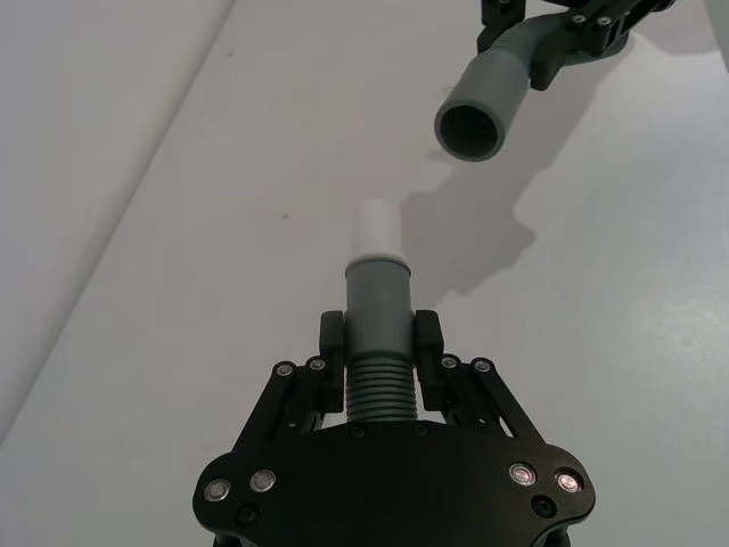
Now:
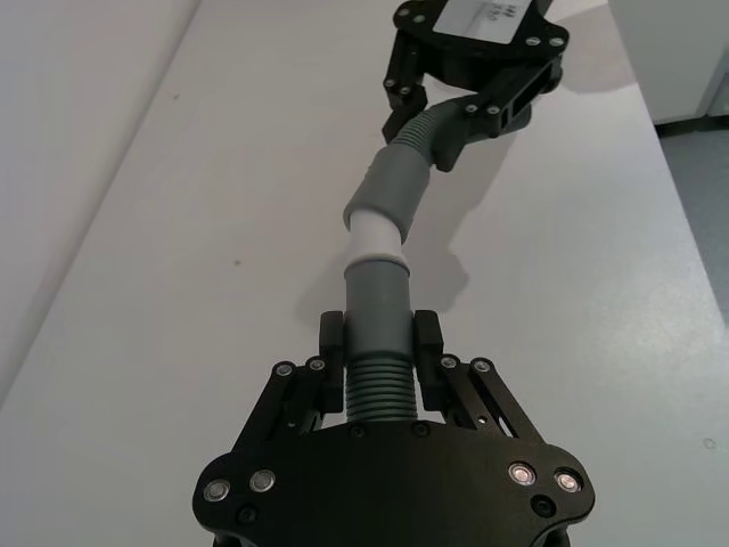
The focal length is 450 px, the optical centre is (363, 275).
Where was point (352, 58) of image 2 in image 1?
[416, 20]
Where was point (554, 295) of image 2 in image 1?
[622, 260]
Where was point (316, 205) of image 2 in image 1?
[376, 162]
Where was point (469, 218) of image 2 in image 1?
[535, 180]
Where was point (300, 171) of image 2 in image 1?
[360, 129]
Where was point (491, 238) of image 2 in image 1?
[557, 201]
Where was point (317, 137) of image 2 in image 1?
[378, 96]
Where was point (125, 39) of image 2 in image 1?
out of view
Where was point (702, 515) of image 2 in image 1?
out of view
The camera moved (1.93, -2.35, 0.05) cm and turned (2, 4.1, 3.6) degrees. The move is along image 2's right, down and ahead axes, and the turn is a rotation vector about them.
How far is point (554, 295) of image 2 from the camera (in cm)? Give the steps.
Same point in image 1: (622, 260)
Lens distortion: small
Corrected for the turn = (622, 260) rotated by (-2, -4.1, -3.6) degrees = (580, 261)
Disparity in y = 261 - 295 = -34 px
Pixels from centre = 261 - 275 = -14 px
Depth = (focal length * move down - pixels from centre * move ahead) / disparity = (450 * (-2.35) - (-14) * 0.05) / (-34) = (-1057.5 - (-0.7)) / (-34) = -1056.8 / (-34) = 31.1 cm
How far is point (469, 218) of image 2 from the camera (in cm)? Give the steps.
Same point in image 1: (535, 180)
Lens distortion: small
Corrected for the turn = (535, 180) rotated by (-2, -4.1, -3.6) degrees = (492, 189)
Disparity in y = 189 - 218 = -29 px
Pixels from centre = 189 - 275 = -86 px
Depth = (focal length * move down - pixels from centre * move ahead) / disparity = (450 * (-2.35) - (-86) * 0.05) / (-29) = (-1057.5 - (-4.3)) / (-29) = -1053.2 / (-29) = 36.3 cm
